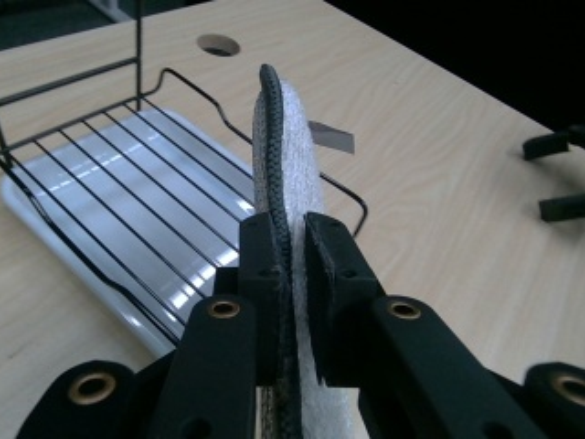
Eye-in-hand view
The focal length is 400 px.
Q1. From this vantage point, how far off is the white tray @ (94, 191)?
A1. 257 millimetres

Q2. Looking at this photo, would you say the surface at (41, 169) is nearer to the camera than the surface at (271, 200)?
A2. Nope

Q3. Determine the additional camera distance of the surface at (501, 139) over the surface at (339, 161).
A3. 114 millimetres

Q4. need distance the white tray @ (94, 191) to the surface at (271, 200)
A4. 191 millimetres

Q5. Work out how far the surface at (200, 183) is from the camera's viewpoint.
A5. 291 millimetres

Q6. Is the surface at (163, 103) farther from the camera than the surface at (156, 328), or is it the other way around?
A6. The surface at (163, 103)

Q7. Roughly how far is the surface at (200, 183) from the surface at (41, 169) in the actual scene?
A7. 106 millimetres

